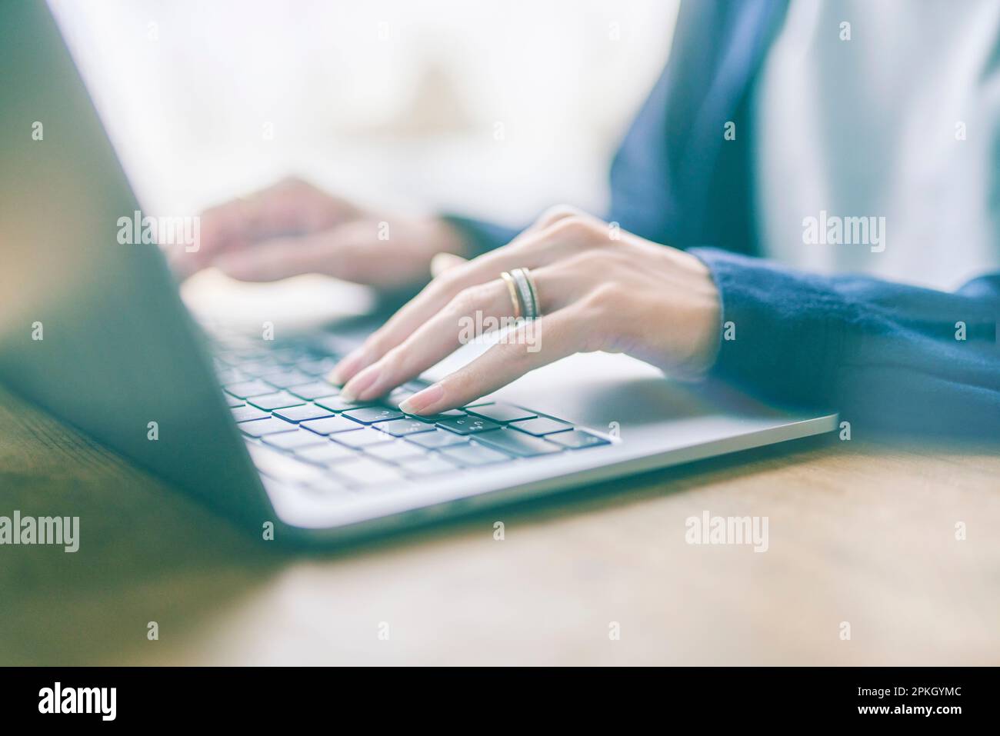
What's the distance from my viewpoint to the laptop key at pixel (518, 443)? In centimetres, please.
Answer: 43.2cm
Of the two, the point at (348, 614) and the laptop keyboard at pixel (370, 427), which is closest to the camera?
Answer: the point at (348, 614)
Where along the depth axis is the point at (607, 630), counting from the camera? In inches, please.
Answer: 13.8in
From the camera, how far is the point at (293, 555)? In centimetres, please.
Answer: 38.1cm
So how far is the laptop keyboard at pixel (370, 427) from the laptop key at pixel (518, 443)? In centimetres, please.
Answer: 5.7cm
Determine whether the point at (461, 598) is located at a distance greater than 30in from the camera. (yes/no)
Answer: no
